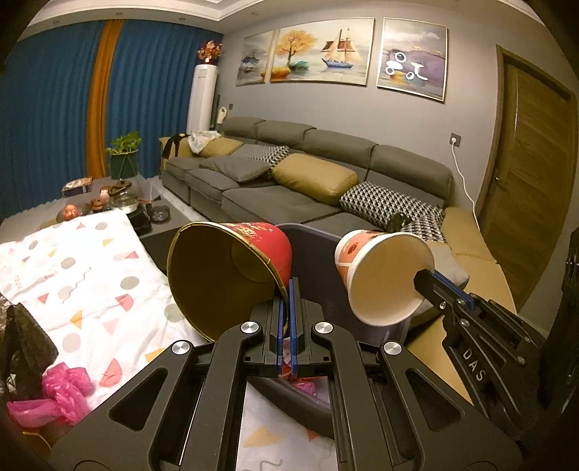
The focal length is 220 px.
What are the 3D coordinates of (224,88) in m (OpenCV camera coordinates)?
(-0.924, -2.094, 2.665)

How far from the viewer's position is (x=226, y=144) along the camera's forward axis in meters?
2.165

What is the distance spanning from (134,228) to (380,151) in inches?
63.18

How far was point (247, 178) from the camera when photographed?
1618 millimetres

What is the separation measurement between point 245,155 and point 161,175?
1271 mm

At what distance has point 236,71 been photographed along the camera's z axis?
2.428 m

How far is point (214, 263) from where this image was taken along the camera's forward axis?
0.497 ft

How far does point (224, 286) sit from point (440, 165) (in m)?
1.671

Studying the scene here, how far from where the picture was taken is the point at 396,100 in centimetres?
139.7

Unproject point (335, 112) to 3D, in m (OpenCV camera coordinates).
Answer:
(0.441, -1.079, 1.780)

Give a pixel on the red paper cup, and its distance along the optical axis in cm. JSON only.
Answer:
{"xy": [231, 268], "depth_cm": 16.6}

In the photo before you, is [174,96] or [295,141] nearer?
[295,141]

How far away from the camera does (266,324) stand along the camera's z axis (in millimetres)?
86

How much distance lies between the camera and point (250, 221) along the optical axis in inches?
51.05

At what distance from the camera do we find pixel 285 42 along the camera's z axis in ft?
6.009

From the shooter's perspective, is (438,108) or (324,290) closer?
(324,290)

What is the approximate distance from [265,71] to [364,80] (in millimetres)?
1276

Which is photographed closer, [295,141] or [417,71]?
[417,71]
